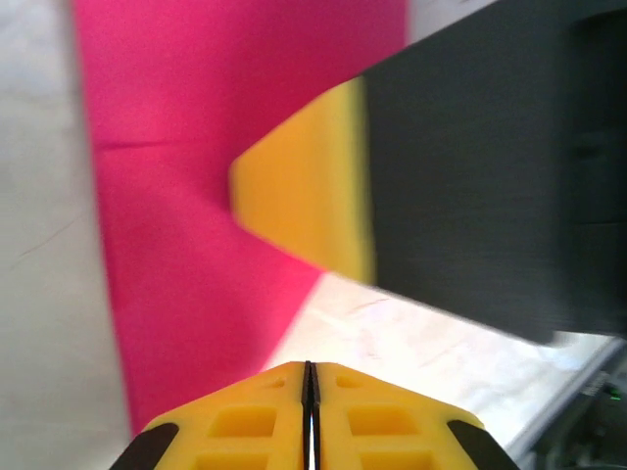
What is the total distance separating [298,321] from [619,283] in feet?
0.255

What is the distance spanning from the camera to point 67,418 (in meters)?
0.081

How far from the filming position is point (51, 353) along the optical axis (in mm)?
77

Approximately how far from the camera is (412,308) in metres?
0.150

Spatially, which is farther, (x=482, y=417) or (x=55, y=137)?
(x=482, y=417)

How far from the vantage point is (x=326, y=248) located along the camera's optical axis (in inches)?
2.70

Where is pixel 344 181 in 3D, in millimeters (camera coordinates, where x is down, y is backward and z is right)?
(-9, -65, 6)

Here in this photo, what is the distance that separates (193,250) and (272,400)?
4.0cm

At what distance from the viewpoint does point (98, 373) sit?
83 millimetres

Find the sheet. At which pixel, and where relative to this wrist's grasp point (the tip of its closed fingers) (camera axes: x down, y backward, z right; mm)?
(196, 245), offset (-33, 1, -27)

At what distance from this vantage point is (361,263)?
0.066m

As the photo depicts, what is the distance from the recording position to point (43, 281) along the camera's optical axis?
0.074 meters

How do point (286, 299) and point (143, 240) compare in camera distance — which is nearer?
point (143, 240)

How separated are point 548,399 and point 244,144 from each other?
287mm

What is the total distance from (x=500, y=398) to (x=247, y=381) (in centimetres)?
19.3

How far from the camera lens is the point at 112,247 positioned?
0.080 meters

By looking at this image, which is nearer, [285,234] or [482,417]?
[285,234]

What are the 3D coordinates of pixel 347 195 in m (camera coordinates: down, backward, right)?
(-0.007, -0.065, 0.007)
